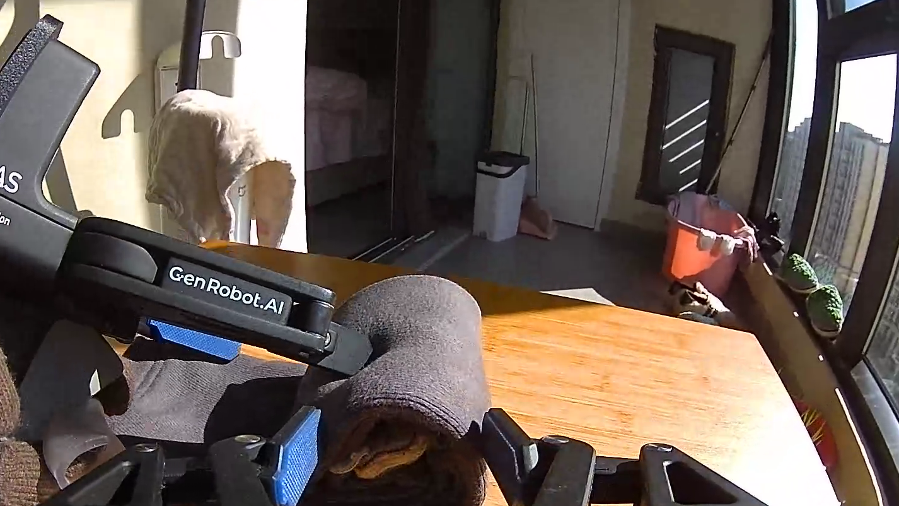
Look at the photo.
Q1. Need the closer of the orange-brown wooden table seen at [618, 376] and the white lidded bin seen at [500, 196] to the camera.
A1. the orange-brown wooden table

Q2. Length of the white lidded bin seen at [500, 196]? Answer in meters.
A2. about 0.415 meters

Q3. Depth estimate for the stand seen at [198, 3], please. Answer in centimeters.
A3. about 48.0 centimeters

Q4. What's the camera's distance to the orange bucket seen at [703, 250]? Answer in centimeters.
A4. about 162.2 centimeters

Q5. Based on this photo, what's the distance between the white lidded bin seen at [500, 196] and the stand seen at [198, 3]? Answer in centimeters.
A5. about 170.7 centimeters

